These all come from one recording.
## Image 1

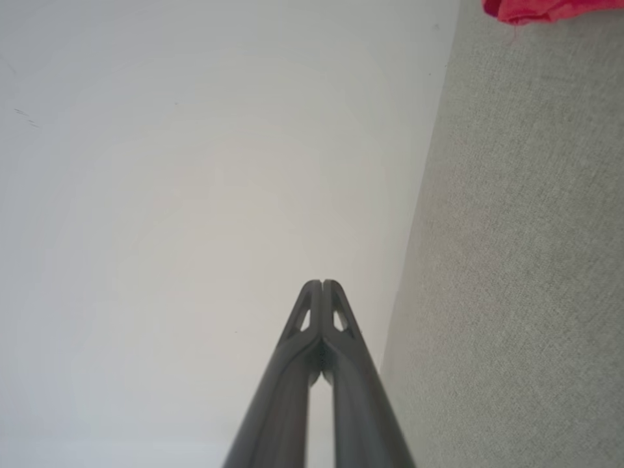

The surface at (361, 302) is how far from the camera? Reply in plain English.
The distance between the lens and the surface at (361, 302) is 726 millimeters.
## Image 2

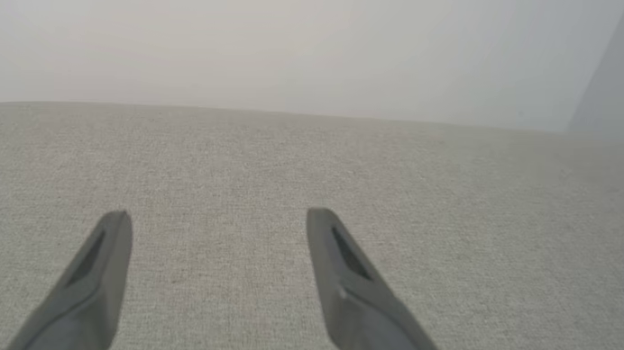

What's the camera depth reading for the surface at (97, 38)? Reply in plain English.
From the lens, the surface at (97, 38) is about 638 millimeters away.
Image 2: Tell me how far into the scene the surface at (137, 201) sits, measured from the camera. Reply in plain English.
Seen from the camera, the surface at (137, 201) lies at a depth of 323 millimeters.
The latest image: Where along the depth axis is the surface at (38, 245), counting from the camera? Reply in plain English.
The surface at (38, 245) sits 267 millimeters from the camera.
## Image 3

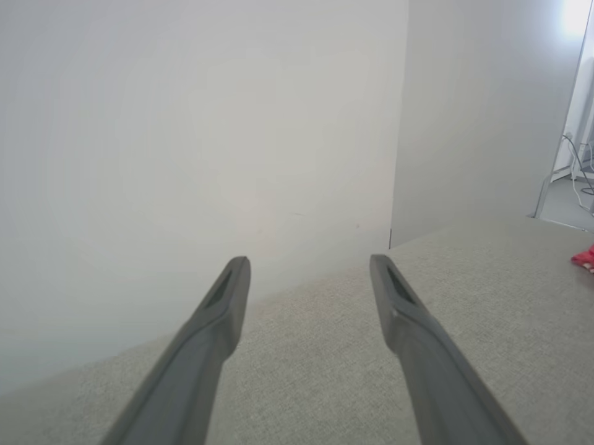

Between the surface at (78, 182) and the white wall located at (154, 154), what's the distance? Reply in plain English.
The white wall located at (154, 154) lies at a distance from the surface at (78, 182) of about 93 millimeters.
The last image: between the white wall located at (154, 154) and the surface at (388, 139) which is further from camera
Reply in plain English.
Seen from the camera, of the white wall located at (154, 154) and the surface at (388, 139) the further one is the surface at (388, 139).
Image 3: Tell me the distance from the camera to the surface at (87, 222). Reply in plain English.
The surface at (87, 222) appears at a camera distance of 393 millimeters.
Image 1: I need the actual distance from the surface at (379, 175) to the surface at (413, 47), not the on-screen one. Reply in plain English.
Measured in 3D, the distance from the surface at (379, 175) to the surface at (413, 47) is 218 millimeters.
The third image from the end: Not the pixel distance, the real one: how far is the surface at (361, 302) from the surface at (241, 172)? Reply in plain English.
The segment joining the surface at (361, 302) and the surface at (241, 172) has a length of 381 millimeters.
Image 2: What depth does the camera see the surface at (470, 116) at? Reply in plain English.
The camera sees the surface at (470, 116) at a depth of 835 millimeters.
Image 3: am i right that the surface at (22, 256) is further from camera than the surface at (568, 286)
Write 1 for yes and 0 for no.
1
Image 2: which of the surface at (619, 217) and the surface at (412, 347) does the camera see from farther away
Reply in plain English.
As for the surface at (619, 217) and the surface at (412, 347), the farther away is the surface at (619, 217).
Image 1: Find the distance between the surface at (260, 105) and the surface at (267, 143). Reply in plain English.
The surface at (260, 105) and the surface at (267, 143) are 62 millimeters apart.
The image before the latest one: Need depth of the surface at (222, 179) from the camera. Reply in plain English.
Looking through the camera, the surface at (222, 179) is about 364 millimeters away.
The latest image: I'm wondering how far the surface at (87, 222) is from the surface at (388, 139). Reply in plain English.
The straight-line distance between the surface at (388, 139) and the surface at (87, 222) is 530 millimeters.
